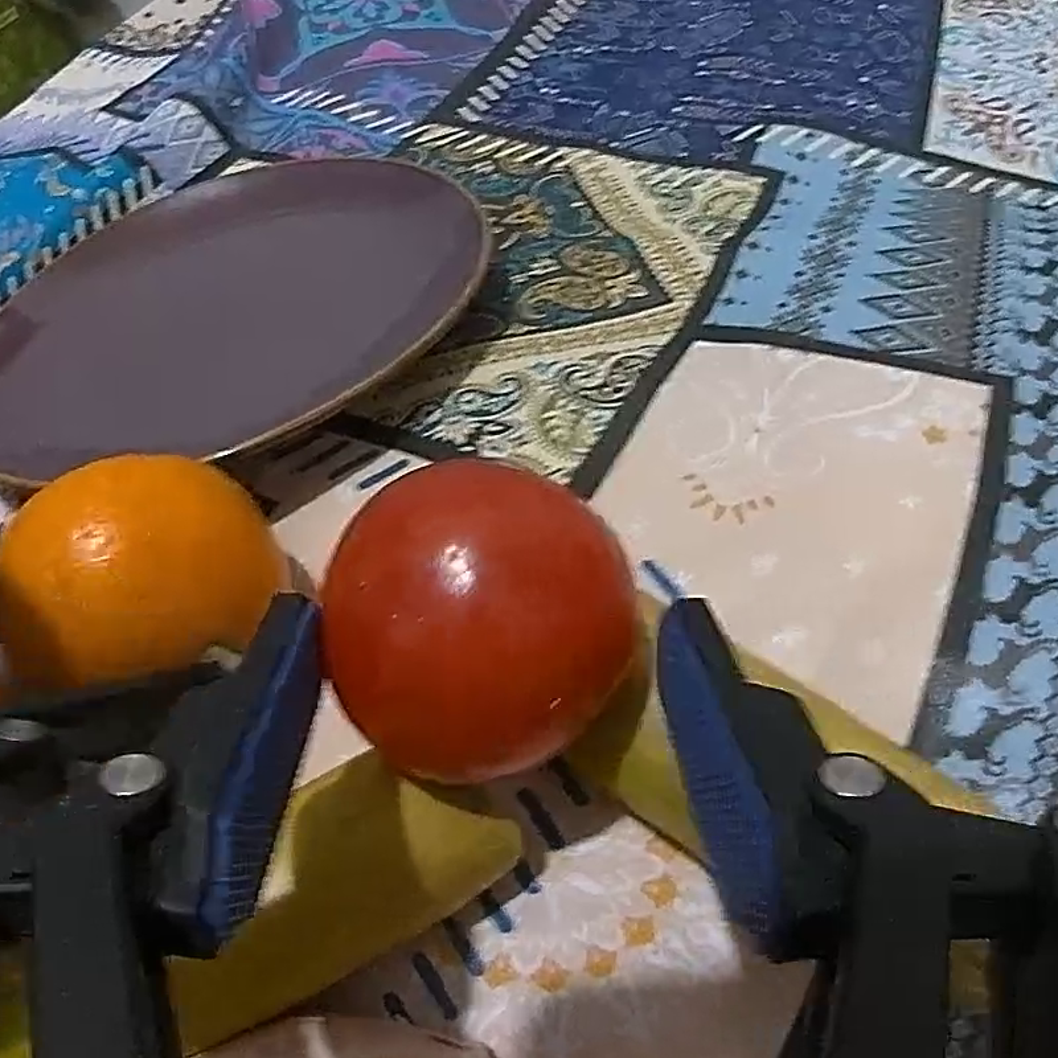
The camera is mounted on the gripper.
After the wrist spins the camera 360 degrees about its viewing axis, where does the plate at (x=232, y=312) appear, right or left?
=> left
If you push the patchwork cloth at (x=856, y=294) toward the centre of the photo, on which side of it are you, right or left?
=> right
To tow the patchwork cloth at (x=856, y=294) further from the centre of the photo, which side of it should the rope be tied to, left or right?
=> right
